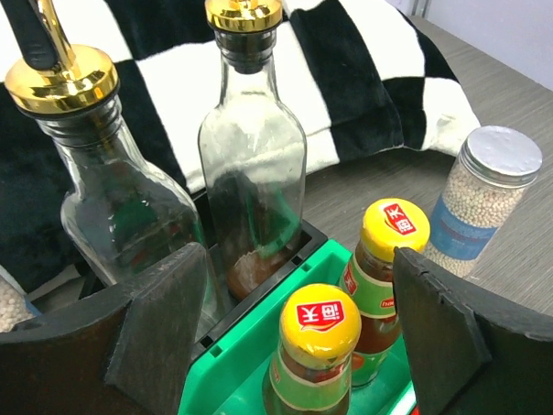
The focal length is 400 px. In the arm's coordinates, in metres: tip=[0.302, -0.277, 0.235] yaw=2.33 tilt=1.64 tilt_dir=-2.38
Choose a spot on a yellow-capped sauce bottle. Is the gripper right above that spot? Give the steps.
Yellow-capped sauce bottle: pixel (307, 381)
Spot straight below the gripper: (296, 288)
Gap right in the image ≈ 0.006 m
Gap up in the image ≈ -0.026 m
Image right, in the arm's axes = (cos(yaw), sin(yaw)) = (cos(2.33), sin(2.33)) = (-0.688, 0.725)
Image up, in the arm's axes = (-sin(yaw), cos(yaw)) = (-0.725, -0.688)
Move = gap right × image right + gap up × image up = 0.006 × (-0.688, 0.725) + (-0.026) × (-0.725, -0.688) = (0.015, 0.022) m
New position = tip + move = (0.302, -0.277) + (0.015, 0.022) = (0.317, -0.255) m
Distance to move = √(0.015² + 0.022²) = 0.027 m
Lined up (within 0.02 m)? 0.027 ≥ 0.02, so no
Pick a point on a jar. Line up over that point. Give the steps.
Jar: pixel (495, 169)
Spot straight below the gripper: (296, 288)
Gap right in the image ≈ 0.142 m
Gap up in the image ≈ 0.126 m
Image right, in the arm's axes = (cos(yaw), sin(yaw)) = (cos(2.33), sin(2.33)) = (-0.688, 0.725)
Image up, in the arm's axes = (-sin(yaw), cos(yaw)) = (-0.725, -0.688)
Move = gap right × image right + gap up × image up = 0.142 × (-0.688, 0.725) + 0.126 × (-0.725, -0.688) = (-0.189, 0.016) m
New position = tip + move = (0.302, -0.277) + (-0.189, 0.016) = (0.113, -0.261) m
Distance to move = √((-0.189)² + 0.016²) = 0.190 m
Already lined up (within 0.02 m)? 0.190 ≥ 0.02, so no
